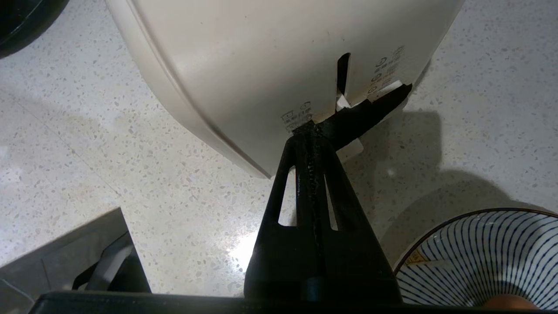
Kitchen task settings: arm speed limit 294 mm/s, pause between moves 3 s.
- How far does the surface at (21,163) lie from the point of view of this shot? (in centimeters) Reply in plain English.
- From where the picture was taken, the surface at (21,163) is about 26.6 centimeters away.
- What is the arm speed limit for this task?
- 294 mm/s
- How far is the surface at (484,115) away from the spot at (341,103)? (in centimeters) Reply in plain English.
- Taking depth into account, the surface at (484,115) and the spot at (341,103) are 18.3 centimeters apart.
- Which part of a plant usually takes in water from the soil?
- The roots
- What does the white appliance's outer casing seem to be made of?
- Plastic
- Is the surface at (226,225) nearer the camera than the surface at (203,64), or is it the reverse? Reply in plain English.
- Looking at the surface at (226,225) and the surface at (203,64), what sits nearer the lens is the surface at (203,64).
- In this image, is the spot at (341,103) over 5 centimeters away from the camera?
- Yes.
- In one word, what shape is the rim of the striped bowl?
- Round
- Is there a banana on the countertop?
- No
